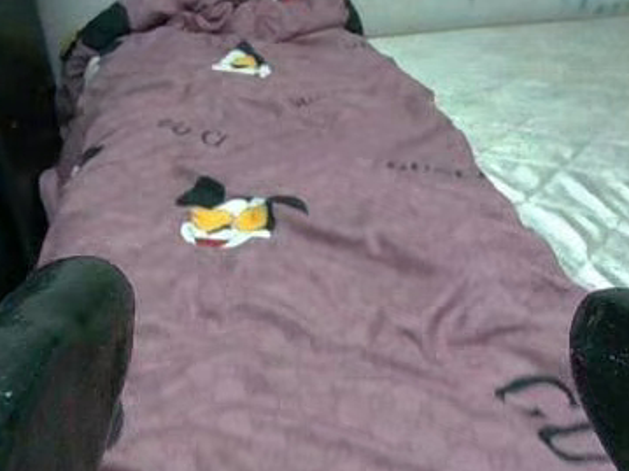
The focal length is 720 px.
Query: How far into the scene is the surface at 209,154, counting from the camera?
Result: About 78.0 centimeters from the camera.
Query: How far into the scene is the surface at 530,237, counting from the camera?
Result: About 57.4 centimeters from the camera.
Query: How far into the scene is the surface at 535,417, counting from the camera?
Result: About 38.6 centimeters from the camera.
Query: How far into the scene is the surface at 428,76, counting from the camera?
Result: About 109.0 centimeters from the camera.
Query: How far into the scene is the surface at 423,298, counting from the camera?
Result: About 49.6 centimeters from the camera.
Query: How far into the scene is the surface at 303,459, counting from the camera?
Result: About 37.5 centimeters from the camera.
